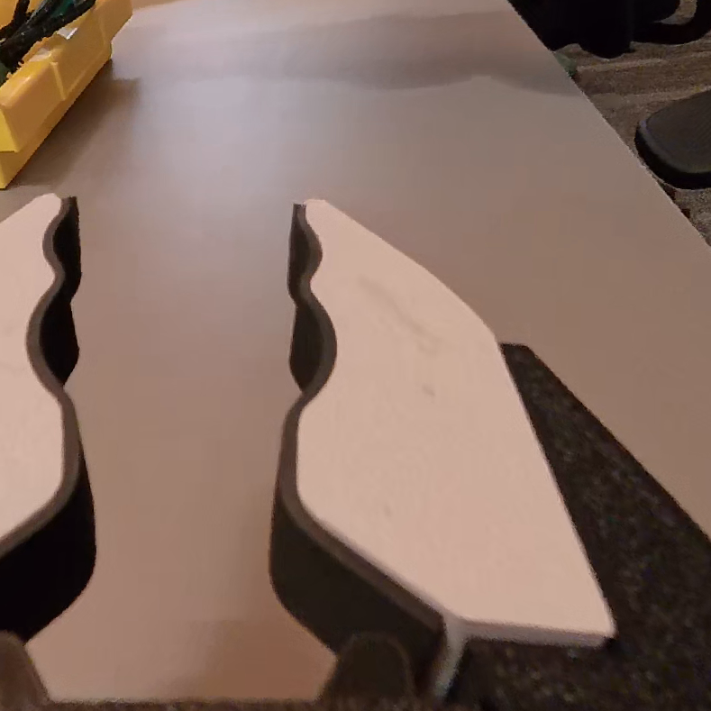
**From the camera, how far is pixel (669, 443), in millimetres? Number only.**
245

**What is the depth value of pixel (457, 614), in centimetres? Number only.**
6.9

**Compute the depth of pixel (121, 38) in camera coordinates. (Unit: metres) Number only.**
0.510

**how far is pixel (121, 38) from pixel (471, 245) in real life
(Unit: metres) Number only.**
0.358

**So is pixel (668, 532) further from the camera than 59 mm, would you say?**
yes

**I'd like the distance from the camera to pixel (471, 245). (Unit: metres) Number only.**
0.315

